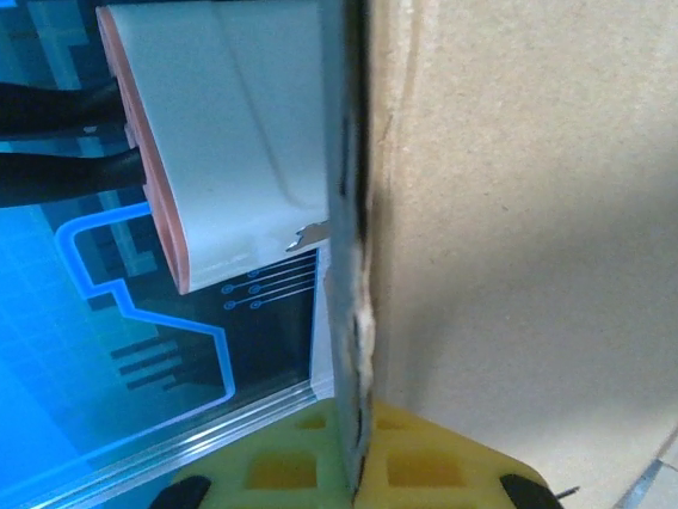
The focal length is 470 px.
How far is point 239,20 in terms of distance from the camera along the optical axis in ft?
0.759

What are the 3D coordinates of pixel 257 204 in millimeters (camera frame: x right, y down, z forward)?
(-37, -23, 214)

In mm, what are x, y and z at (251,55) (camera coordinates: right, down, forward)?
(-42, -96, 225)

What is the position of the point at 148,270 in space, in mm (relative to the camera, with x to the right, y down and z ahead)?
(-232, 20, 571)

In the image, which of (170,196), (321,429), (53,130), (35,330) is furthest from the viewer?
(35,330)

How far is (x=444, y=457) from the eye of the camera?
0.070 m

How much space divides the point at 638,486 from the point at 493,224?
25.3cm

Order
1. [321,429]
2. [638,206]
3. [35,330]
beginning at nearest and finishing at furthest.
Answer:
[321,429] < [638,206] < [35,330]

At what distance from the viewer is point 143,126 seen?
198mm

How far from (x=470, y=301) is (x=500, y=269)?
1.0 centimetres

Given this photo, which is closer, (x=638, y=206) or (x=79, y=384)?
(x=638, y=206)

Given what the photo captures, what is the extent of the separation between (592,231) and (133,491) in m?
0.935

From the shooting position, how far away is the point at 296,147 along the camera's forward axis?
0.720ft

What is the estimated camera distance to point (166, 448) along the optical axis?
85.9cm

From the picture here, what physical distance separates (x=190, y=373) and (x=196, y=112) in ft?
2.071

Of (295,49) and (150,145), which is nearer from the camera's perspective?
(150,145)

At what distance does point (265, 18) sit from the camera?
0.237 meters

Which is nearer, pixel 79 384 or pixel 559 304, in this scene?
pixel 559 304

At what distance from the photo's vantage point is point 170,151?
0.198m

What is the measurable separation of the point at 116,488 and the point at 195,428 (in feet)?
0.515

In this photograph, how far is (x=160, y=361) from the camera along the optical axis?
2.300 ft

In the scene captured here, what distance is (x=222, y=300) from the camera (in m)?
0.671
